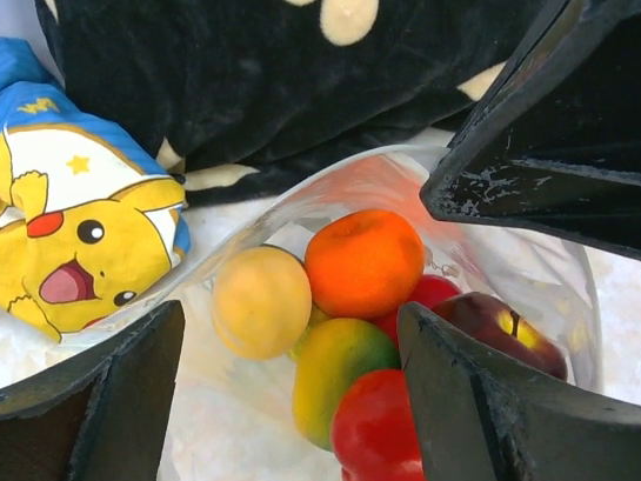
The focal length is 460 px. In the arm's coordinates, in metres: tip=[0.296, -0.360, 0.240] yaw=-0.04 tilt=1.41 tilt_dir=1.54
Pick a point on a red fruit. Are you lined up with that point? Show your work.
Red fruit: at (374, 439)
Going straight down, the gripper lands at: (326, 434)
Offset right in the picture ≈ 0.027 m
Offset up in the picture ≈ -0.028 m
Picture right, in the arm's axes = (cos(yaw), sin(yaw)) = (cos(-0.04), sin(-0.04)) = (0.999, -0.040)
Picture up, in the arm's axes = (-sin(yaw), cos(yaw)) = (0.040, 0.999)
Move = offset right × picture right + offset up × picture up = 0.027 × (0.999, -0.040) + (-0.028) × (0.040, 0.999) = (0.026, -0.029) m
New position = tip + move = (0.296, -0.360) + (0.026, -0.029) = (0.322, -0.389) m
Distance to move = √(0.026² + (-0.029)²) = 0.039 m
Lined up (within 0.02 m)? 0.039 ≥ 0.02, so no
